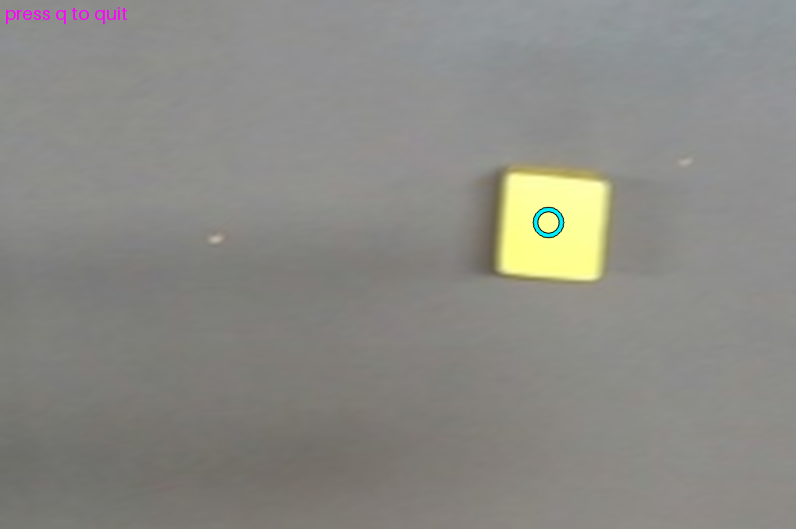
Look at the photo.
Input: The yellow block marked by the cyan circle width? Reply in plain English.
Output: About 0.054 m, judging by the image.
